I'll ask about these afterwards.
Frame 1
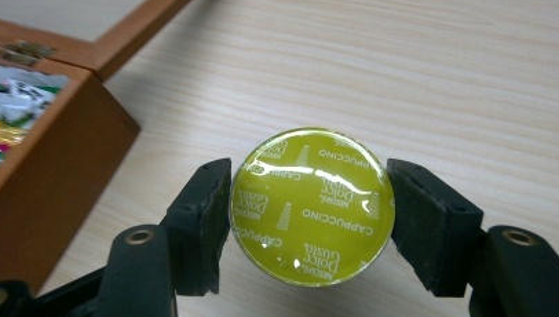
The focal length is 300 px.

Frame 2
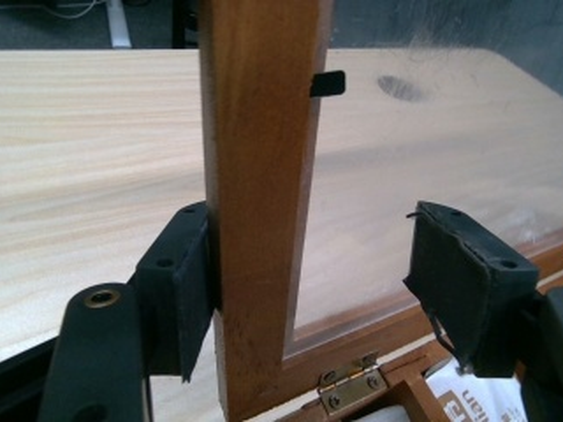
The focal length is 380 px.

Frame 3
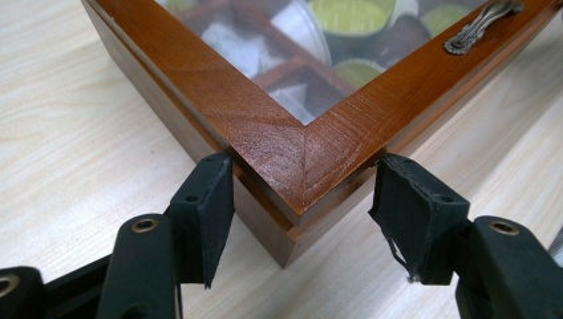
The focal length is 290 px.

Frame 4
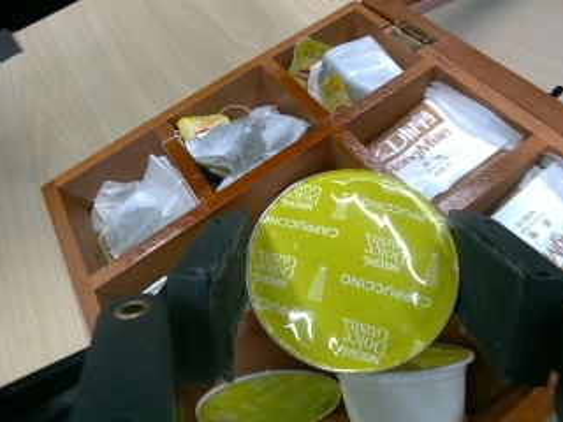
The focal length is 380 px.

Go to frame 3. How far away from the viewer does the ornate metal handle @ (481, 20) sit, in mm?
132 millimetres.
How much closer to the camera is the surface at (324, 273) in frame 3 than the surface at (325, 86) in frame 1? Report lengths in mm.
53 millimetres.
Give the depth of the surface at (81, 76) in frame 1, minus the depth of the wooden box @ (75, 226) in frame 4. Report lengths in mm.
-45 millimetres.
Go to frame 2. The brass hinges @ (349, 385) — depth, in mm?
128 millimetres.
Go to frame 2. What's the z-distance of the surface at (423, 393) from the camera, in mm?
130 millimetres.
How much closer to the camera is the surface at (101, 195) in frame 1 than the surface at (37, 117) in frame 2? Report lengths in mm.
88 millimetres.
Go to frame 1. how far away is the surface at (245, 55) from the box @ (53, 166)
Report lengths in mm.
131 millimetres.
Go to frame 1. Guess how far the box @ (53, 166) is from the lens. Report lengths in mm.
133 millimetres.
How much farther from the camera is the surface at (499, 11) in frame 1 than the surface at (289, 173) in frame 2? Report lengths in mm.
137 millimetres.
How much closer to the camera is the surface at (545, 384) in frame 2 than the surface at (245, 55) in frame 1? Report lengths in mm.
146 millimetres.
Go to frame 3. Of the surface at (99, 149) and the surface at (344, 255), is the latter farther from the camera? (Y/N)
N.
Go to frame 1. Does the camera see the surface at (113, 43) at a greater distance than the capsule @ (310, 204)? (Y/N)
Y.
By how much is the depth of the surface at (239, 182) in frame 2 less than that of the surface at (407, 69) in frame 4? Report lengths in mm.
109 millimetres.
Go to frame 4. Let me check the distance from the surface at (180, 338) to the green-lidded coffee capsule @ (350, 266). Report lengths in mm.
35 millimetres.
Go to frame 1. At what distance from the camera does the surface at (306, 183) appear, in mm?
84 millimetres.
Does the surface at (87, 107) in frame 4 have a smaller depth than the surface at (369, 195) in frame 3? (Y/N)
N.
